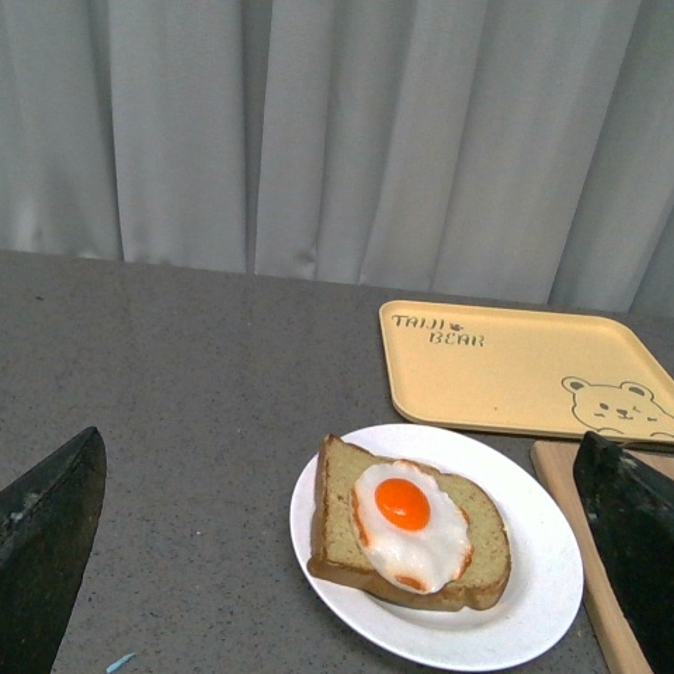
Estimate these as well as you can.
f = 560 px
Q1. do the fingertips overshoot the bread slice when the gripper goes 8 centimeters forward?
A: No B: Yes
A1. A: No

Q2. To put the bread slice where the plate at <499, 638> is, should it go right or left in the photo?
A: left B: right
A2. B: right

Q3. Should the gripper move right or left so that it ends up farther from the fried egg?
A: left B: right
A3. A: left

Q4. The plate at <499, 638> won't move. To reach it, does the fried egg go up or down in the image?
A: down B: up
A4. A: down

